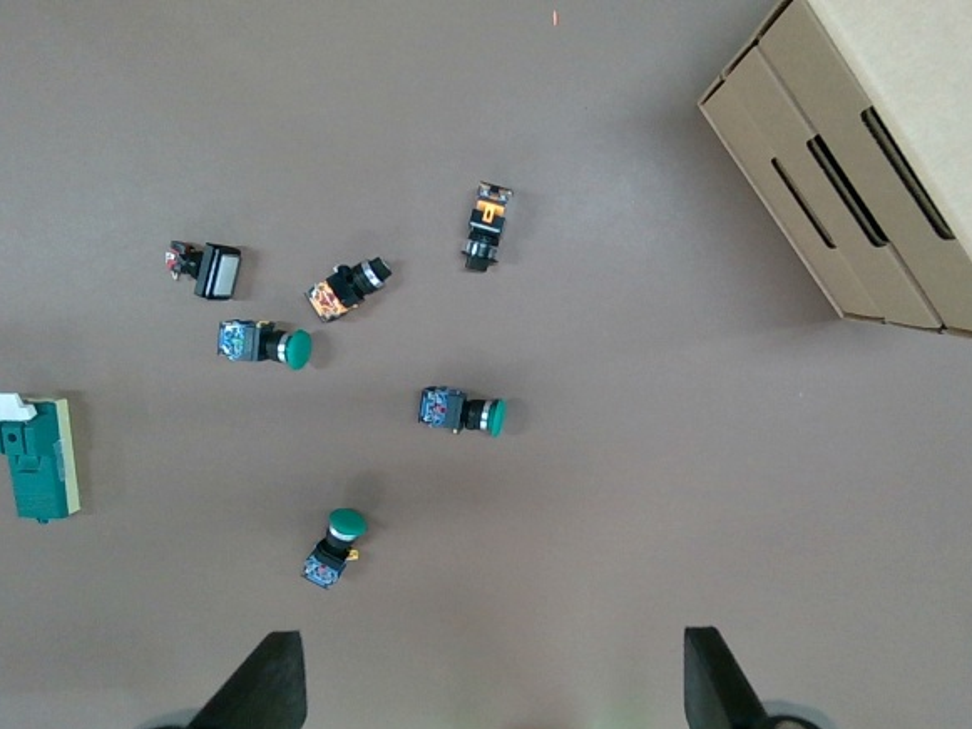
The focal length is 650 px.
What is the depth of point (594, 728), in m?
0.708
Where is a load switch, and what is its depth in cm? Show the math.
Position in the image: (40, 457)
Edges: (30, 398), (45, 522)
Span in the image = √((45 − 30)² + (522 − 398)²) = 125 px
Actual span ≈ 12.7 cm
Depth = focal length × actual span / span in the image = 650 × 12.7 / 125 = 66.0 cm
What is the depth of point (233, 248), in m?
0.601
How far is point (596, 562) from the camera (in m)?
0.669
